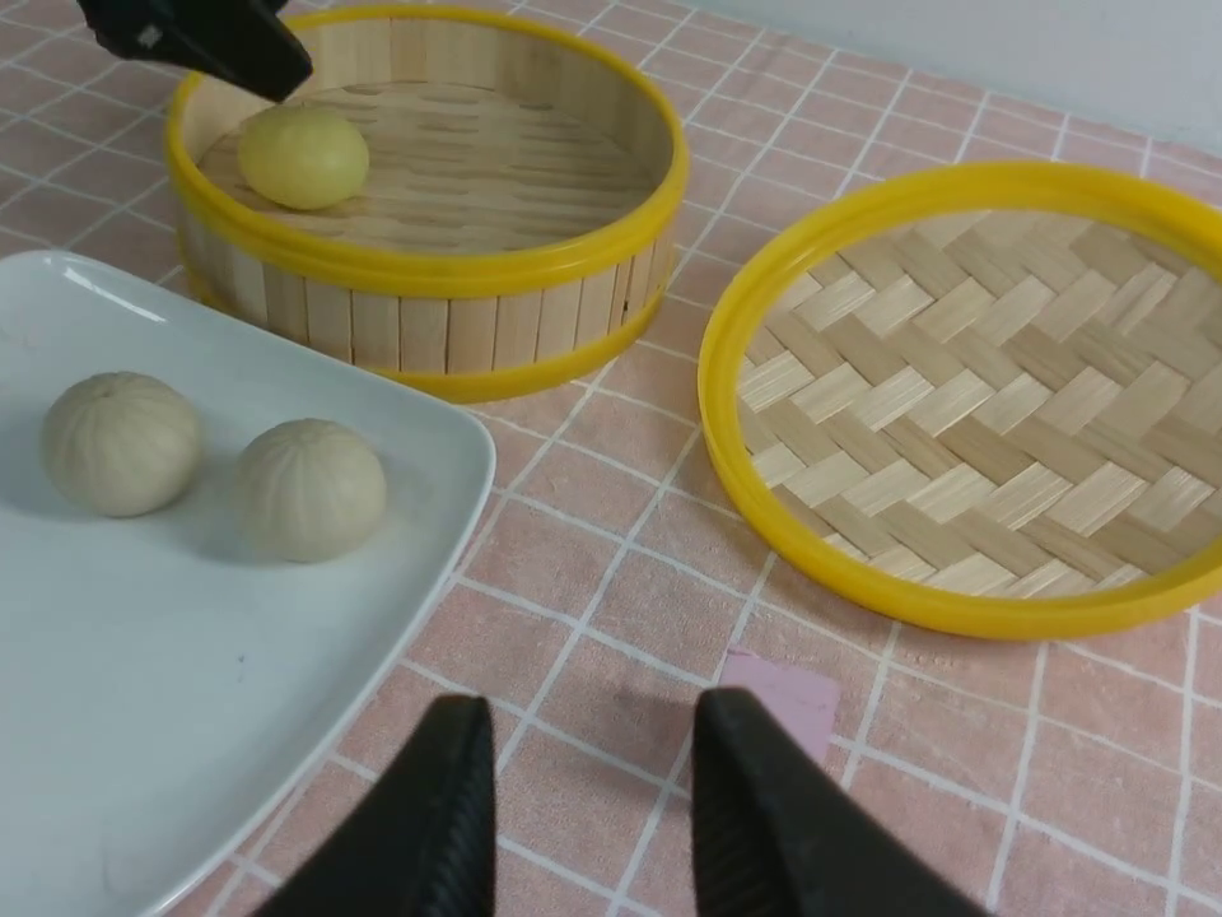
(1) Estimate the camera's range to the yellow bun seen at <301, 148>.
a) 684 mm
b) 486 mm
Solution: b
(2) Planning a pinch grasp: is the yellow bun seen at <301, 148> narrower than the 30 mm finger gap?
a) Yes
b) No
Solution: b
